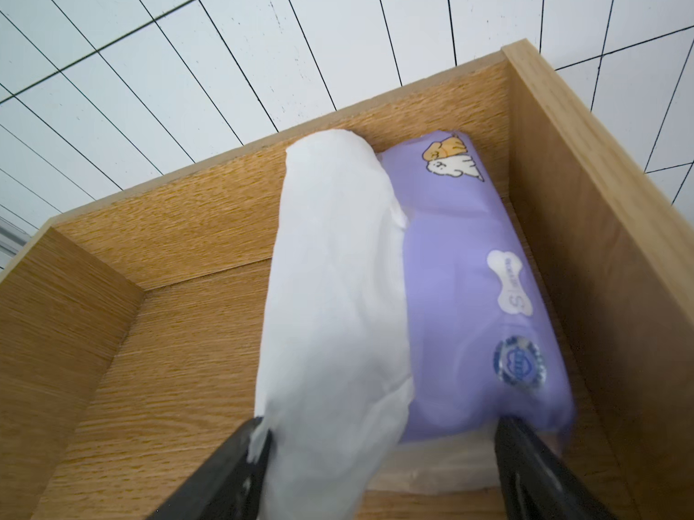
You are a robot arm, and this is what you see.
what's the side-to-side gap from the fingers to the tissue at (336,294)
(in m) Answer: Left by 0.017 meters.
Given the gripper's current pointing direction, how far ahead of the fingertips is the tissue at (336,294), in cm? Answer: Roughly 2.1 centimeters.
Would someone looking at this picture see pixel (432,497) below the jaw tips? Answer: Yes.
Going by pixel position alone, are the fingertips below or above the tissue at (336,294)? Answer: Below.
